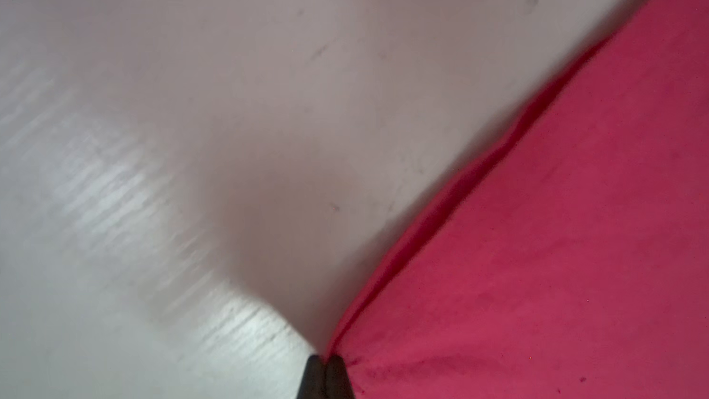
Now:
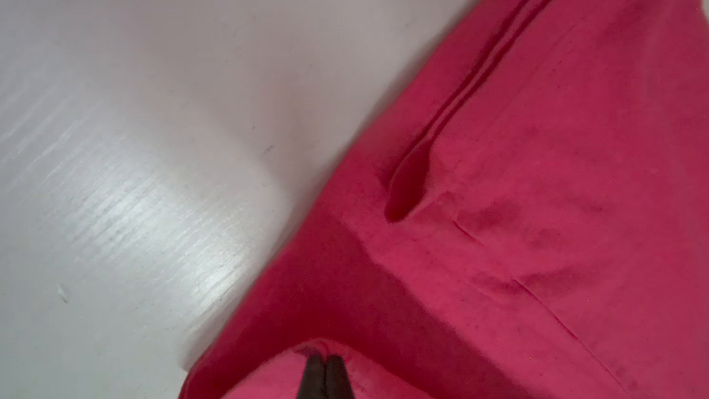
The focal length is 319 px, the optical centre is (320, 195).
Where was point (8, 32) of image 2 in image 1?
out of view
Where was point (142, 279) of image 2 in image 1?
[126, 218]
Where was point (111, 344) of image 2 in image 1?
[76, 316]
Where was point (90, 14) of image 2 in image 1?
out of view
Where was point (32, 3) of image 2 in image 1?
out of view
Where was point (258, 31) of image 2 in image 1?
out of view
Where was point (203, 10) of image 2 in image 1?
out of view
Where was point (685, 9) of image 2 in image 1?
out of view
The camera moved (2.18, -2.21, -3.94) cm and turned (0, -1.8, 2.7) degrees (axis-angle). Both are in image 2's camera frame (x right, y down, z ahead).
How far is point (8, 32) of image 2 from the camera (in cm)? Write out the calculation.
Match in image 1: out of view, so can't triangulate
Depth by eye ~ 8.8 cm
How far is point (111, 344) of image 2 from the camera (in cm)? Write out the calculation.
Match in image 1: (76, 316)
Lens distortion: small, but non-square pixels can throw off triangulation
Depth by eye ~ 12.7 cm
